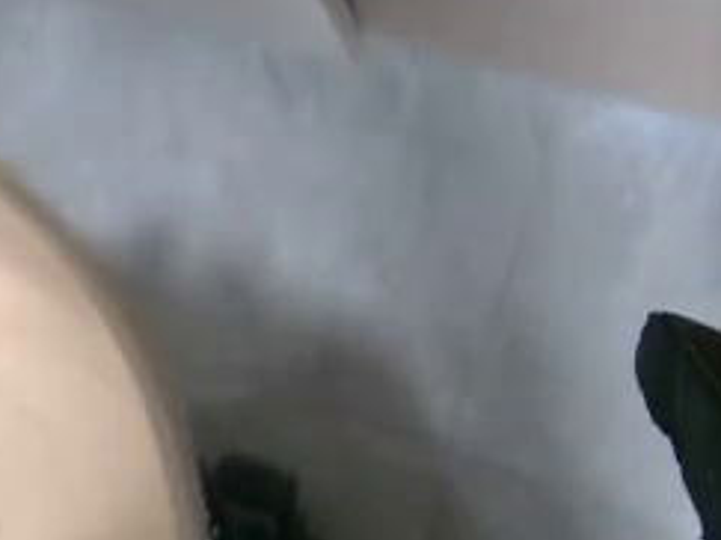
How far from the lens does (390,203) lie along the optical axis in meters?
0.719

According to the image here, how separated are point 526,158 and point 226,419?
288 mm

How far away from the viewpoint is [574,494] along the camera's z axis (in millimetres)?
696

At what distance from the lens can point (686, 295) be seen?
69.3 centimetres

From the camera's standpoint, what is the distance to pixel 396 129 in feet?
2.365

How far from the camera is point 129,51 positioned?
0.746 metres

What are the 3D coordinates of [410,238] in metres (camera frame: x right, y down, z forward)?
(0.033, -0.022, 0.717)

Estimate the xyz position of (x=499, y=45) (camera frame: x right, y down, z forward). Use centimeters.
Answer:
(7.5, -12.6, 58.2)

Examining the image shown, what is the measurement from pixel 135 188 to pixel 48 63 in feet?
0.401

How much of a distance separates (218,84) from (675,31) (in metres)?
0.326

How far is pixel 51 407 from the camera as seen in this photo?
0.162 meters

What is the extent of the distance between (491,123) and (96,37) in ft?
1.006

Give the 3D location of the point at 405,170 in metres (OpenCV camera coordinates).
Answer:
(0.028, -0.070, 0.719)

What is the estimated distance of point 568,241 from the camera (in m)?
0.703

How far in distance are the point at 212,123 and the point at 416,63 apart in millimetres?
155

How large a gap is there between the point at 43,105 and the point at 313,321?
0.276 meters

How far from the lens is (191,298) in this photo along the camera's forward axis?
0.738 metres

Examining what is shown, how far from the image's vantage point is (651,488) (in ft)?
2.261
